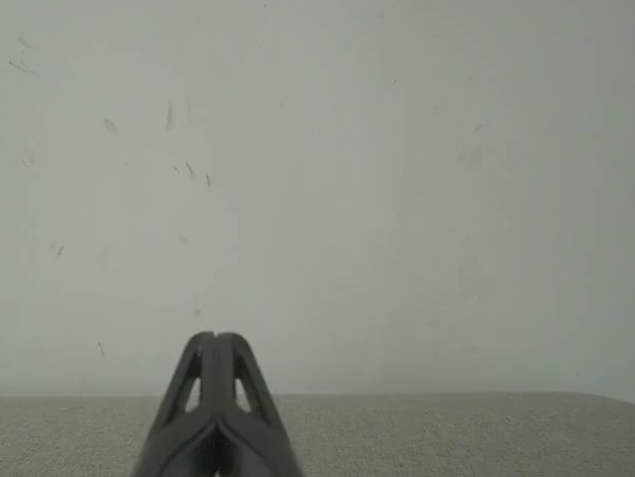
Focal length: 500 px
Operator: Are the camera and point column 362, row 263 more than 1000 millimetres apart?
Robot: nope
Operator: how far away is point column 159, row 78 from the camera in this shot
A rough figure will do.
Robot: 478 millimetres
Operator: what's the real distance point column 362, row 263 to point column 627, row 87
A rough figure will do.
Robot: 287 millimetres
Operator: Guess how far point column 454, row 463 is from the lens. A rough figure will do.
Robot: 382 millimetres
